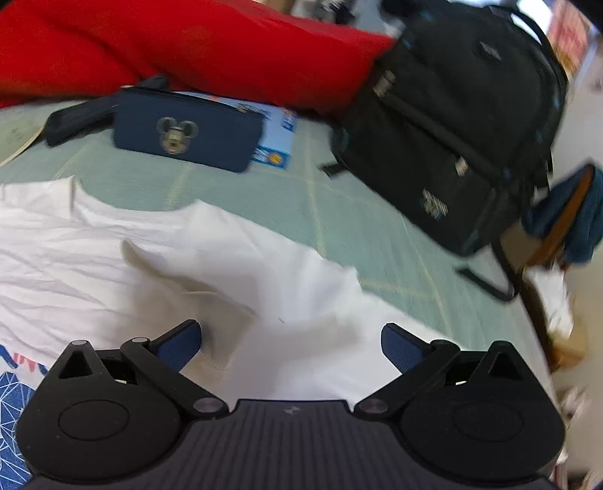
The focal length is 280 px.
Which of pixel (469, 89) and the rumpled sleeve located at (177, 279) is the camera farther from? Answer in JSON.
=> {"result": "pixel (469, 89)"}
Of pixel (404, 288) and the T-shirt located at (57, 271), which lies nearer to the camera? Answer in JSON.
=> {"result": "T-shirt located at (57, 271)"}
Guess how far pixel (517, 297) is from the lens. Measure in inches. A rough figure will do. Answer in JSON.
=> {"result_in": 15}
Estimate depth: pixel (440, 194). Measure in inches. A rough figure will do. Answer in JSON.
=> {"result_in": 14}
